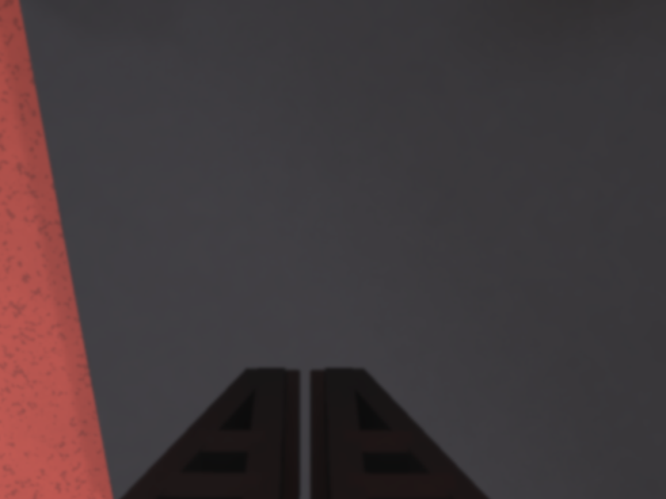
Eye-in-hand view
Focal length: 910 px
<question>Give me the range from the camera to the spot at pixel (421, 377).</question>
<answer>Maybe 6.2 in.</answer>
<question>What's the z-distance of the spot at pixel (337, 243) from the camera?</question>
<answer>About 5.7 in from the camera.</answer>
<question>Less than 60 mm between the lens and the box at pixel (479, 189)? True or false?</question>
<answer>false</answer>
